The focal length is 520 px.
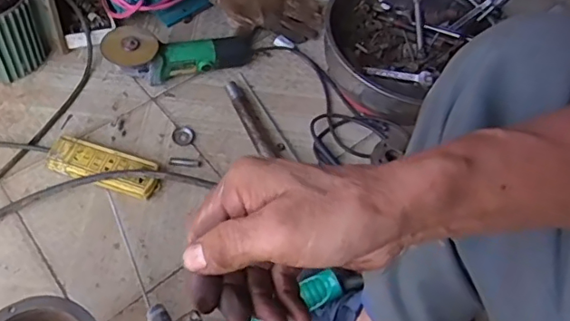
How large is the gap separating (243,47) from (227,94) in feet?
0.322

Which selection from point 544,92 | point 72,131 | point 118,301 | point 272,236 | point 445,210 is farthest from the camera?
point 72,131

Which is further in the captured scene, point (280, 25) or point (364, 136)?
point (280, 25)

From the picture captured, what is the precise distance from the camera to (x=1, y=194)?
810 millimetres

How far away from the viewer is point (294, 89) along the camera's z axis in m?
1.036

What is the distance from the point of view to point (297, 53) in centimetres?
108.3

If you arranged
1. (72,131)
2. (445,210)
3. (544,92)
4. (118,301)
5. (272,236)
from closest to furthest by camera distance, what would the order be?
(272,236) < (445,210) < (544,92) < (118,301) < (72,131)

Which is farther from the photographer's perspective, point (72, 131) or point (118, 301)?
point (72, 131)

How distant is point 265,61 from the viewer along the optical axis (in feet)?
3.491

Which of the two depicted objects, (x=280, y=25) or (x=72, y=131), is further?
(x=280, y=25)

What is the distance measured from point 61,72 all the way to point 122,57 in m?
0.171

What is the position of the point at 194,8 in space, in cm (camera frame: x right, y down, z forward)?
(-20.1, -33.4, 110.8)

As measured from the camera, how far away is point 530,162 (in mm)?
309

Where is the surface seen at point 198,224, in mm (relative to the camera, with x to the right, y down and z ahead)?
(-51, 36, 301)

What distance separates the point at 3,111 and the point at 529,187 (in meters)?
0.880

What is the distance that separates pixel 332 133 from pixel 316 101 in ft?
0.274

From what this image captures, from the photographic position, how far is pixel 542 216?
331 millimetres

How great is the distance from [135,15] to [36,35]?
0.206 m

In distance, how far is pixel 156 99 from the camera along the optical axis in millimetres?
971

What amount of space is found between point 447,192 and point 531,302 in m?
0.167

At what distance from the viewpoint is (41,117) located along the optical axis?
35.54 inches

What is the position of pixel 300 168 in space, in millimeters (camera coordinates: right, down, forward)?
(7, 3, 287)

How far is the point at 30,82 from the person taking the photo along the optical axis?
94.2cm
